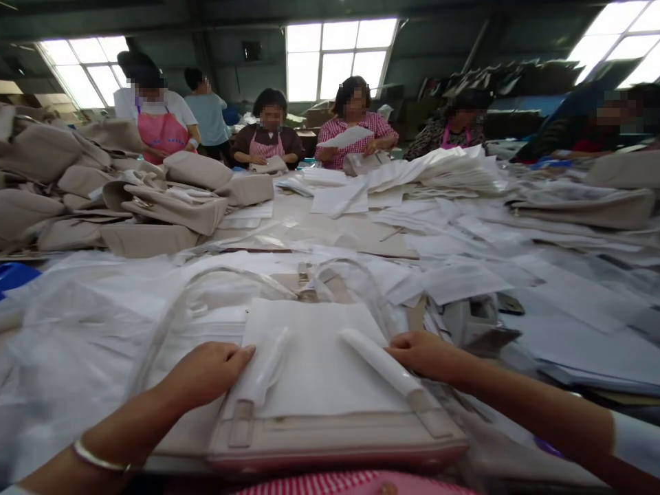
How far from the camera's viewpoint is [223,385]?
223 millimetres

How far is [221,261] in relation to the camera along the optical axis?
0.56 metres

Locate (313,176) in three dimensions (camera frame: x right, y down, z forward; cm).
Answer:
(-9.0, -48.8, 111.9)

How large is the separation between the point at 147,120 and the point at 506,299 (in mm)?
1985

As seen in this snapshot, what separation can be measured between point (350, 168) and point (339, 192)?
520 mm

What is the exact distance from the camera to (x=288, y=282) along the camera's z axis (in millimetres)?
518

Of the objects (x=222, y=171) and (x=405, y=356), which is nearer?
(x=405, y=356)

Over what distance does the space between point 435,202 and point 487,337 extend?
68.9 centimetres

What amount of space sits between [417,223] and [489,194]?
36.4 cm

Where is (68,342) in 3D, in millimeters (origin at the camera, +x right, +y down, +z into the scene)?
(-459, 227, 289)

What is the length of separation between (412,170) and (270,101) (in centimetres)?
114.0

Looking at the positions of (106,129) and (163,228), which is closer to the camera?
(163,228)

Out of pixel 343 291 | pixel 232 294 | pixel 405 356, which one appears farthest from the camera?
pixel 343 291

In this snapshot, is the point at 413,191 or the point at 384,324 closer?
the point at 384,324

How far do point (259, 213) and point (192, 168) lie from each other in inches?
15.50

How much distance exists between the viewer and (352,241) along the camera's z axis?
2.325ft

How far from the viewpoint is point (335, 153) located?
1.51 meters

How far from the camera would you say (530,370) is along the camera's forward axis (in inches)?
16.39

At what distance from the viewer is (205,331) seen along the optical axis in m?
0.39

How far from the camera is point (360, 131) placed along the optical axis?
4.151ft

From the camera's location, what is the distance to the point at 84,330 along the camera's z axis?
0.31 meters

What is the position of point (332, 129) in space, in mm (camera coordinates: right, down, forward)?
(5, -1040, 1453)

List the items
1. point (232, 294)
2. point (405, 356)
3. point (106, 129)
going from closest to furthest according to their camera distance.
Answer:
point (405, 356) < point (232, 294) < point (106, 129)
